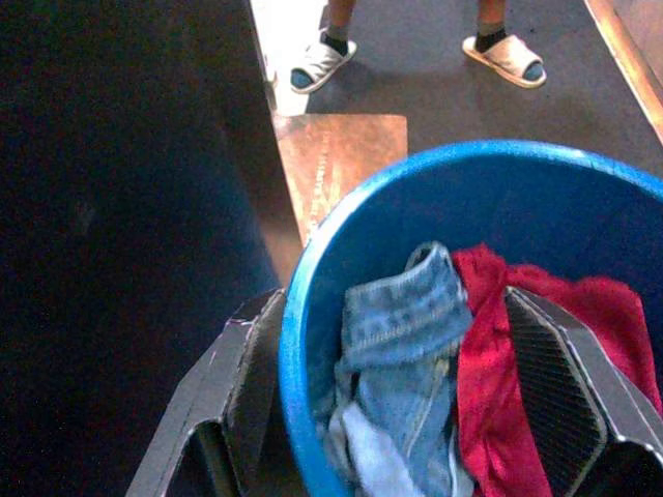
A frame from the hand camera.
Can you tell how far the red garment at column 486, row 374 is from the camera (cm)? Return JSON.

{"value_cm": 32.1}

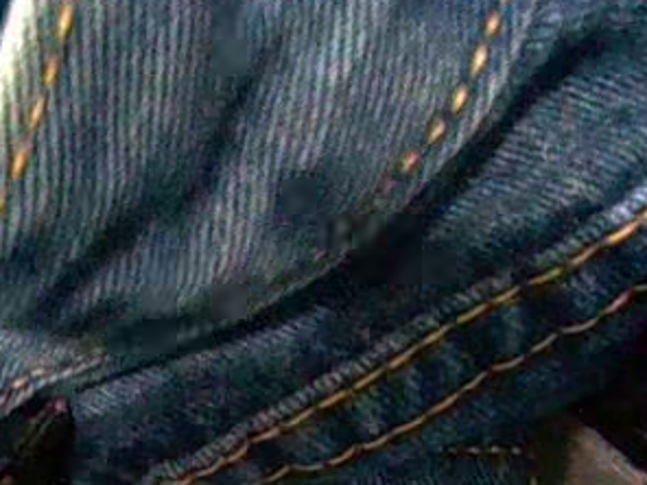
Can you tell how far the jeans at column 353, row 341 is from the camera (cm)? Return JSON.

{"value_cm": 9.1}

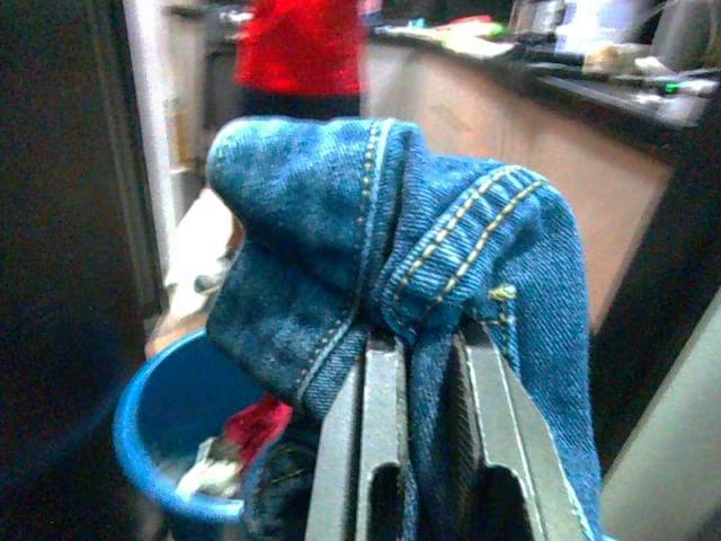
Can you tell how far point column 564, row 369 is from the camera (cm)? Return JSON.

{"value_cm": 10.1}

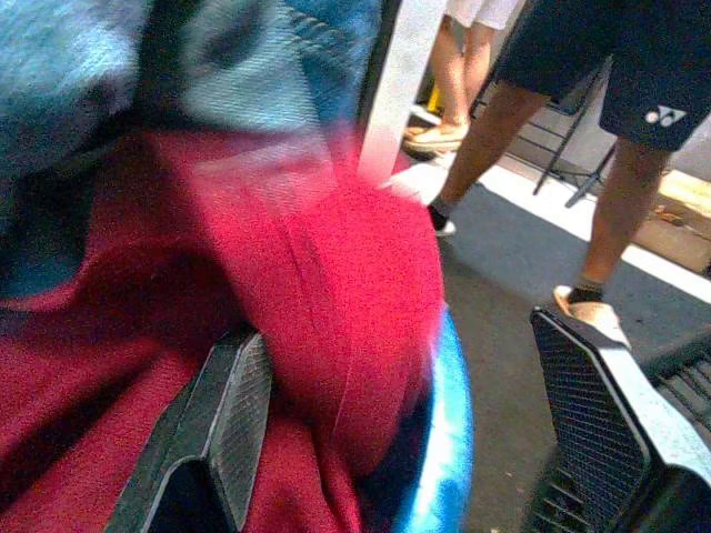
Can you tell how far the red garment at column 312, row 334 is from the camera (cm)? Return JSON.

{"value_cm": 9.7}

